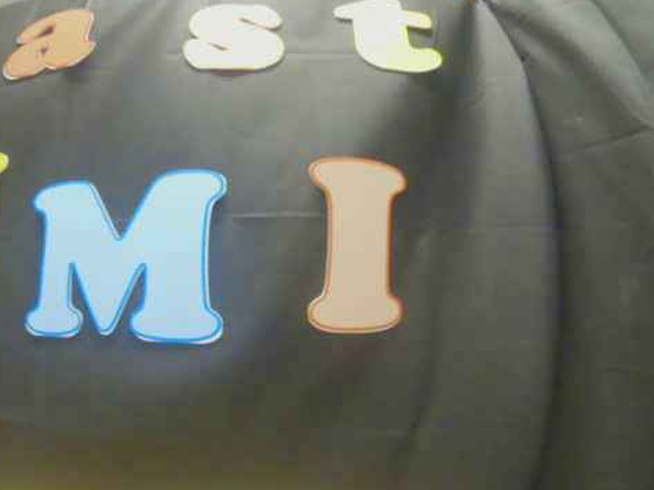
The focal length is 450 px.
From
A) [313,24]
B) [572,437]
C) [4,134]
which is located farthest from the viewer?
[313,24]

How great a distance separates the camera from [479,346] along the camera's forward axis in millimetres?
666

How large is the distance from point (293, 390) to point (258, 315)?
0.139m

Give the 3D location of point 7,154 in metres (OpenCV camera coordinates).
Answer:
(-0.585, -0.238, 0.682)

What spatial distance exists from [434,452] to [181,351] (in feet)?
1.467

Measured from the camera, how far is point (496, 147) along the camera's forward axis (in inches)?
30.00

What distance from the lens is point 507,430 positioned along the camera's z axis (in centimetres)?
63.9

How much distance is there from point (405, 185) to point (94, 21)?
30.43 inches

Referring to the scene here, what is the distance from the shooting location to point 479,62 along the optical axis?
0.829 meters

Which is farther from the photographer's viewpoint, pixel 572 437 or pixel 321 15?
pixel 321 15

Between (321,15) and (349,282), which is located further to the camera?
(321,15)

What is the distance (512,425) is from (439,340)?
0.213 m

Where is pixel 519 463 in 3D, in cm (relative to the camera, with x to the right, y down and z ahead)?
(36.0, 38.6, 62.8)

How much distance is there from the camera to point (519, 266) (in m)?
0.702

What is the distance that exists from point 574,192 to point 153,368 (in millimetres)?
781

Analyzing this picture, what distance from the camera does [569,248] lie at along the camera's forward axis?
68.8 centimetres

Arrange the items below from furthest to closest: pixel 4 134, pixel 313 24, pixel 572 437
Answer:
pixel 313 24, pixel 4 134, pixel 572 437

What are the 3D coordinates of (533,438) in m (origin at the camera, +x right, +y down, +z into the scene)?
(0.379, 0.338, 0.639)

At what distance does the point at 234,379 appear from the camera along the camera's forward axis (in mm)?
618

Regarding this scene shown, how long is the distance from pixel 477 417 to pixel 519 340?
15.7 cm

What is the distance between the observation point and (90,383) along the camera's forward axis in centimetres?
59.5

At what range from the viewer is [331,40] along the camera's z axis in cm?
81.9

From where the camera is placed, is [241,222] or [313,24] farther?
[313,24]
